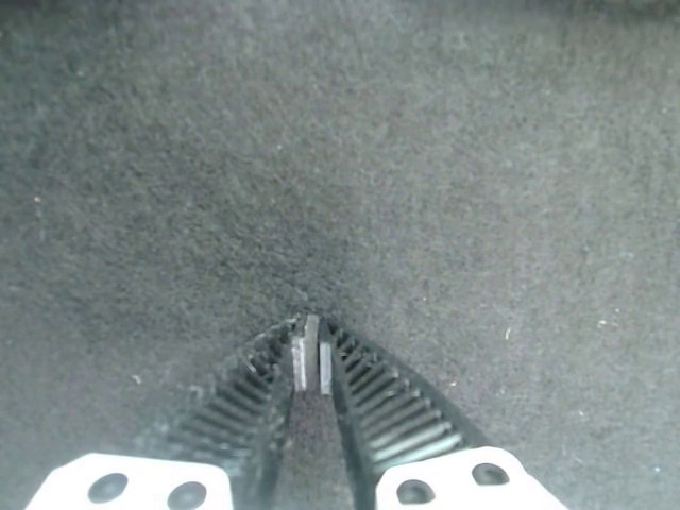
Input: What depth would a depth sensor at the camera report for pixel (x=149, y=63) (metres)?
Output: Approximately 0.108 meters
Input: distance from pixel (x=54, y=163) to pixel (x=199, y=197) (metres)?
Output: Approximately 0.035 meters
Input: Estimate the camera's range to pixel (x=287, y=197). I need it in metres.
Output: Approximately 0.116 meters
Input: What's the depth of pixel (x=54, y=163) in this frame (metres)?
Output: Approximately 0.115 meters
